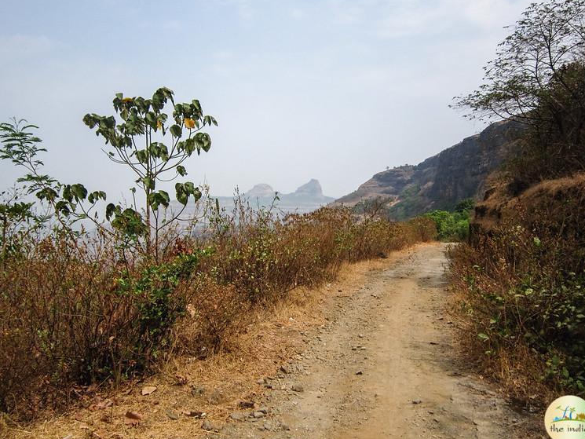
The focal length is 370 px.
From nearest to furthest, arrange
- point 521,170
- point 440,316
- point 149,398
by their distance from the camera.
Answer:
point 149,398 < point 440,316 < point 521,170

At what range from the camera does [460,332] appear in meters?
5.44

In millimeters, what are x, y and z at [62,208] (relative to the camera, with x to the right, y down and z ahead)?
(-2293, -109, 3682)

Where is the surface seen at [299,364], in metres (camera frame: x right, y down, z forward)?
(0.09, 1.89, 4.86)

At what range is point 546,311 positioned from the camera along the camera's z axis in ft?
13.4

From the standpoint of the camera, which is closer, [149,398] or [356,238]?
[149,398]

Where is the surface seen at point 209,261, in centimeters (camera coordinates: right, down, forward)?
(-135, 69, 601)

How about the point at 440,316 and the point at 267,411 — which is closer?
the point at 267,411

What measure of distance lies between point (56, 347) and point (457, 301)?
567 cm

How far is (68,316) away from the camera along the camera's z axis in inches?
140

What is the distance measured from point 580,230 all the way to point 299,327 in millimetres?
4500

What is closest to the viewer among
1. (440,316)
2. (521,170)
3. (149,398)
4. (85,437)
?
(85,437)

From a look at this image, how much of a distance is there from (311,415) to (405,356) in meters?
1.93

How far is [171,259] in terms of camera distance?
172 inches

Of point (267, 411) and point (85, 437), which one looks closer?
point (85, 437)

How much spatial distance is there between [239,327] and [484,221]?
23.3 ft

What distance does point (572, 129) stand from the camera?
8.87 meters

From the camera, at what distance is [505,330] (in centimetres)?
432

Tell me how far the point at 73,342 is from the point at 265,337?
8.62ft

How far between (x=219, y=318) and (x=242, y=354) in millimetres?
548

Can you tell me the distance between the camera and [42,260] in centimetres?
354

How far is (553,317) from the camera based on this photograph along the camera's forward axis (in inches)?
166

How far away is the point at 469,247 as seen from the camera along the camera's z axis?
9.23m
